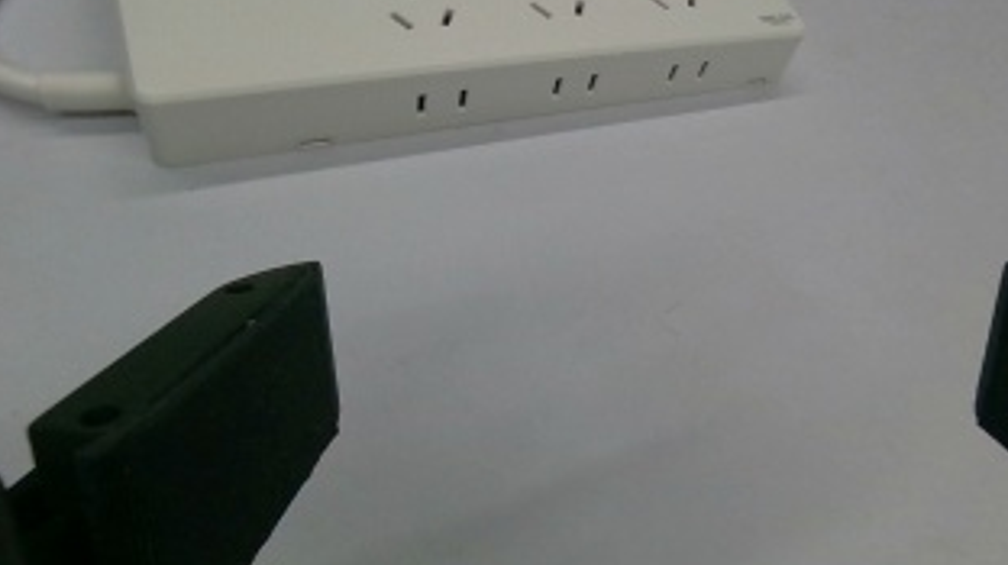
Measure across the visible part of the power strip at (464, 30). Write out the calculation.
Physical size ~ 20.6 cm
Edges: (124, 30), (799, 30)
Size in pixels = 799 - 124 = 675 px
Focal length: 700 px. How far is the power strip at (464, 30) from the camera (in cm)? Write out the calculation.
Distance from the camera = focal length * physical size / size in pixels = 700 * 20.6 / 675 = 21.4 cm
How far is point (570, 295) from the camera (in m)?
0.198
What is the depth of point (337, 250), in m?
0.186
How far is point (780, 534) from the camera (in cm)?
17.8
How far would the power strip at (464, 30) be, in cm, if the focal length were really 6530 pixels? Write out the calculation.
Distance from the camera = focal length * physical size / size in pixels = 6530 * 20.6 / 675 = 199.3 cm
